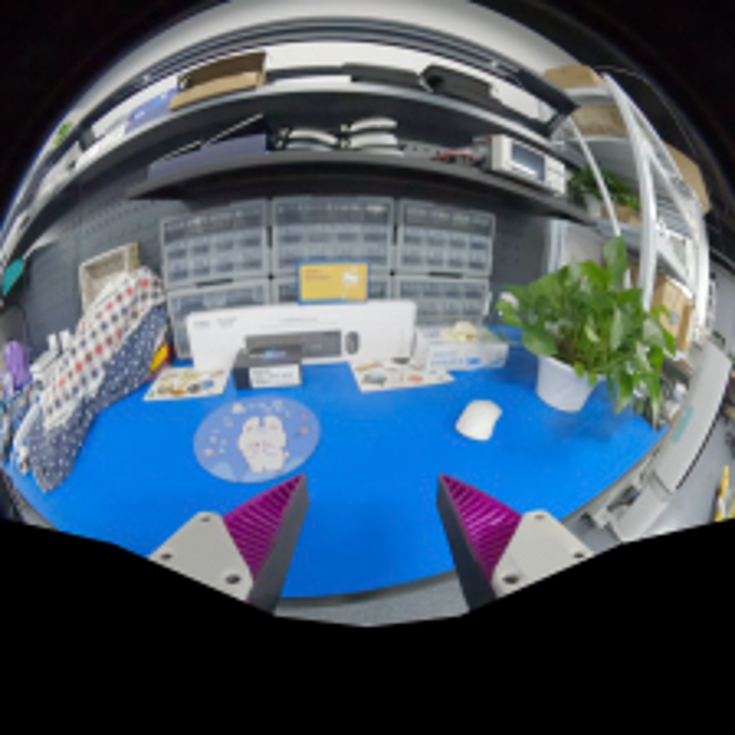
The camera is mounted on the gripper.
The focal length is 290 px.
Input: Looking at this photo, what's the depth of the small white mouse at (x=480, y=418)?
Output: Roughly 17.3 in.
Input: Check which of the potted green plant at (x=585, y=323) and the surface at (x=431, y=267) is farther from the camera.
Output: The surface at (x=431, y=267).
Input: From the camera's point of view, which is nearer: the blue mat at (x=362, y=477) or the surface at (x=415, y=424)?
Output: The blue mat at (x=362, y=477).
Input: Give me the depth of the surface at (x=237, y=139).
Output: Roughly 15.2 in.
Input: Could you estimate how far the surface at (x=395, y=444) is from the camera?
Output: Roughly 17.0 in.
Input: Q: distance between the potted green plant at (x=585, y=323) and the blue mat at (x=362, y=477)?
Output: Roughly 18.4 in.
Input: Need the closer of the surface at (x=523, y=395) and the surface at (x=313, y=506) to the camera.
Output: The surface at (x=313, y=506).
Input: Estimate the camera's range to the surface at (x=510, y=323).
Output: Roughly 19.6 in.
